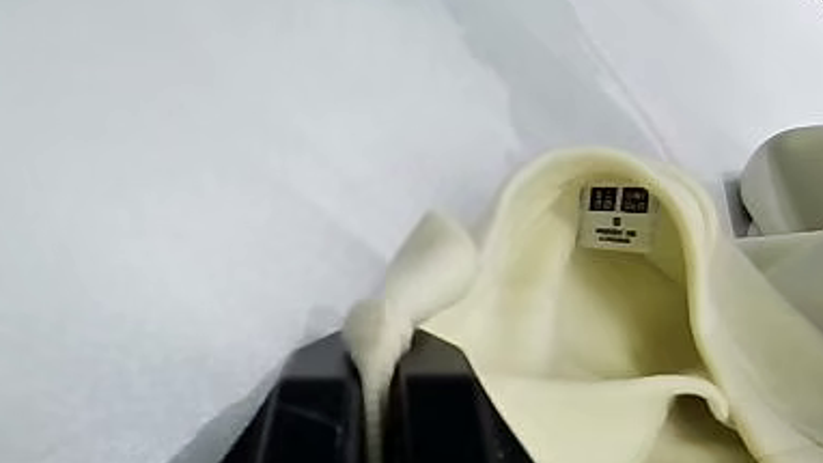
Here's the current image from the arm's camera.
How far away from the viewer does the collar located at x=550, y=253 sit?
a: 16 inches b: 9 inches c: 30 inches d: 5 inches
d
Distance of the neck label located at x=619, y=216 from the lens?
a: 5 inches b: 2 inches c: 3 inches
a
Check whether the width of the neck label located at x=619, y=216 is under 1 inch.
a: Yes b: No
a
